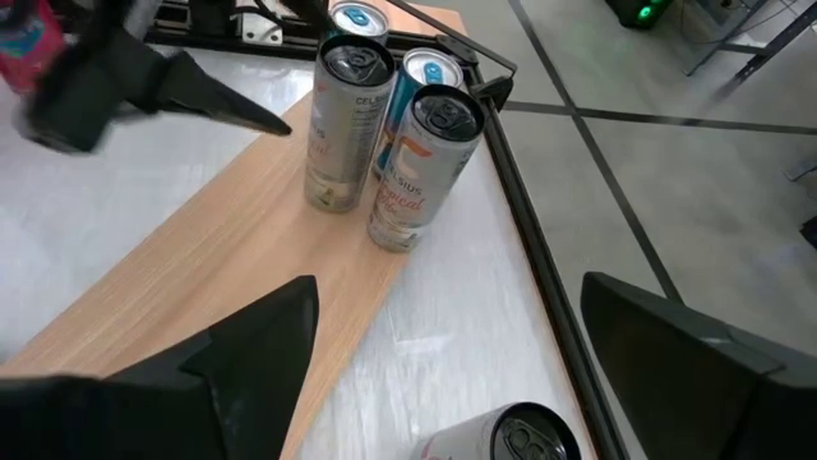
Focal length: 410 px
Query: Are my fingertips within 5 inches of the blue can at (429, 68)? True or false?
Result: false
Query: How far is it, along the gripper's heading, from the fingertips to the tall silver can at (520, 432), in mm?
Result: 85
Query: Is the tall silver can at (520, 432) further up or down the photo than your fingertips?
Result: down
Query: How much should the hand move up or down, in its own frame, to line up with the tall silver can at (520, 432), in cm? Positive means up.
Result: -13.8
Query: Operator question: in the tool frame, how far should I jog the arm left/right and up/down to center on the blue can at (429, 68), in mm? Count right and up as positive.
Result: [+9, +61]
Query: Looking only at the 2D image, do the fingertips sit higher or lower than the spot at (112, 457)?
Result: higher
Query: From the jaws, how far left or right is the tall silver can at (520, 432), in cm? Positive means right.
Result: +5.6
